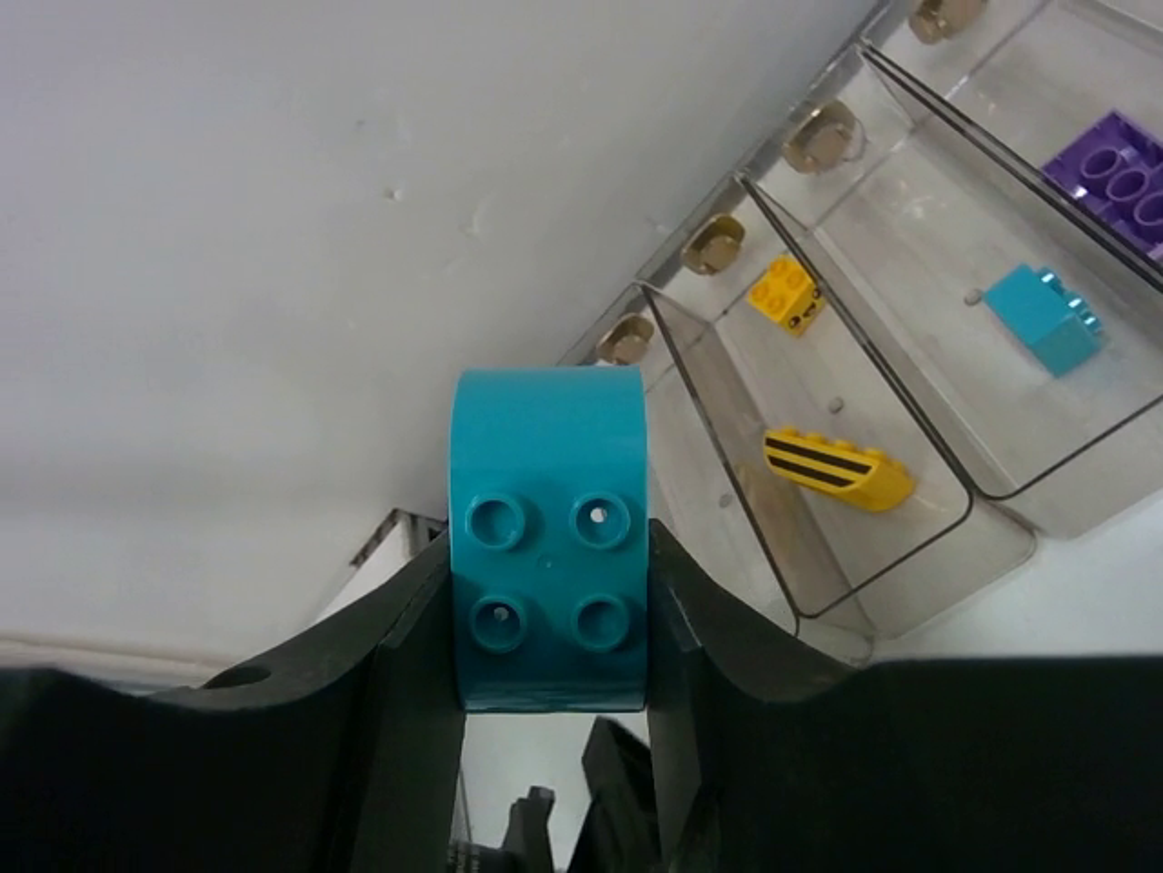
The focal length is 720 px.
Would the round-ended teal brick at (547,446) go between two walls 0.5in apart? Write 1 for yes and 0 for no.

0

Okay, and how long is the round-ended teal brick at (547,446)?

2.3in.

